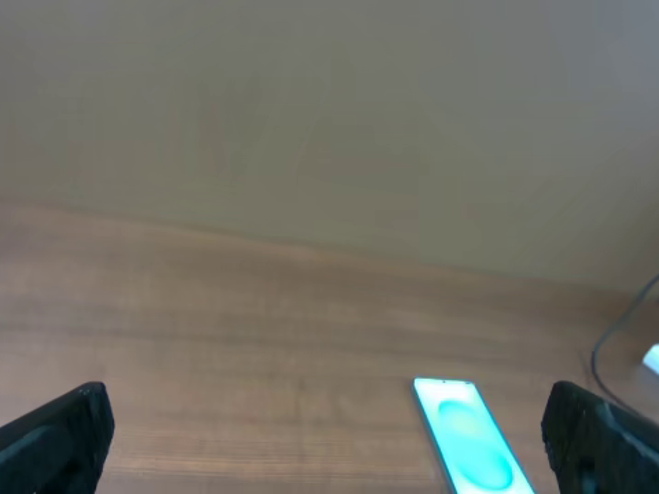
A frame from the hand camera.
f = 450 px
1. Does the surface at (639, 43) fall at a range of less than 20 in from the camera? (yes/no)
No
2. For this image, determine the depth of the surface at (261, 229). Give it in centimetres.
65.8 cm
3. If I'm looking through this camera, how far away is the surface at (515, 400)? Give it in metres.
0.462 m
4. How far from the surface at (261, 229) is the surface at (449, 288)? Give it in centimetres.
29.1 cm
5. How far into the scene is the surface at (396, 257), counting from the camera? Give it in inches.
27.9 in
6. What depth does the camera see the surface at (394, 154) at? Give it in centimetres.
63.0 cm
